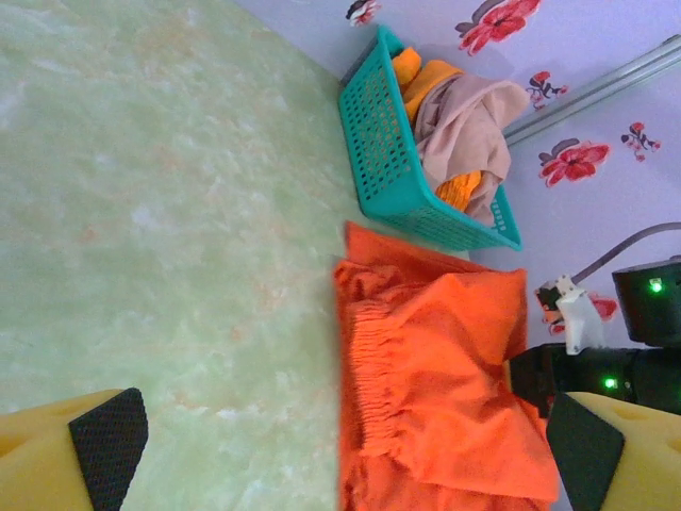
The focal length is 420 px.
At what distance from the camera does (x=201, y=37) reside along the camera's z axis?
1.350ft

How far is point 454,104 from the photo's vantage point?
486mm

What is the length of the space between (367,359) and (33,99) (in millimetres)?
315

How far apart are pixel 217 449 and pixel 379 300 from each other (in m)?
0.20

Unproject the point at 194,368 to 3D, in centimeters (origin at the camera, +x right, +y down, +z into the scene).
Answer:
(-9.9, 7.7, 28.3)

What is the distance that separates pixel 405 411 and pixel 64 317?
11.32 inches

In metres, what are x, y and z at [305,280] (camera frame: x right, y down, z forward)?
(-0.033, 0.024, 0.404)

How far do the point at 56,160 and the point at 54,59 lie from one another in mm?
80

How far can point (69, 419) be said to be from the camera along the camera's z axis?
0.244 ft

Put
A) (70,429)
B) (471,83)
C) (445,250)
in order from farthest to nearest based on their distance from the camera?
(445,250), (471,83), (70,429)

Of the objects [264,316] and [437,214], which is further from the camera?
[437,214]

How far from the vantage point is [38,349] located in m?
0.22

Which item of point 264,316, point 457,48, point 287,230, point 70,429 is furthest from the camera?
point 457,48

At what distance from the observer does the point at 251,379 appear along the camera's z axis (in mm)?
316

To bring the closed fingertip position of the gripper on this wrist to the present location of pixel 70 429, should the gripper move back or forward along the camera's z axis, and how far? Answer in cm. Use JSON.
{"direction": "back", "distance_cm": 2.4}

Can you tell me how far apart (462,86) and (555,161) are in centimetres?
39.1

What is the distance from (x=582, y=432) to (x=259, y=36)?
20.82 inches

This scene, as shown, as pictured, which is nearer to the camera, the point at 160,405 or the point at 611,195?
the point at 160,405

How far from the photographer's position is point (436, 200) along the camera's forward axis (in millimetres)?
458

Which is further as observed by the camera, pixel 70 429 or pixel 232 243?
pixel 232 243

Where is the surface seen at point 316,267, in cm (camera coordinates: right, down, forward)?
(-2.4, 1.3, 42.4)

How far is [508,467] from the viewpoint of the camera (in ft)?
1.34

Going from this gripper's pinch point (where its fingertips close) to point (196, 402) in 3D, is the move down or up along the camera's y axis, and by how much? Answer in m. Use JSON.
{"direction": "down", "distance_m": 0.068}

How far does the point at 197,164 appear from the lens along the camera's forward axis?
0.35 meters

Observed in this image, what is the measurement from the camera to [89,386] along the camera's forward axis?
231 millimetres

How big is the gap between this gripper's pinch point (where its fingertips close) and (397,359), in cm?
31.1

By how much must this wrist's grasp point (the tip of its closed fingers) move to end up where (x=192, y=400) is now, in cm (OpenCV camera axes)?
(-9.9, 6.6, 17.8)
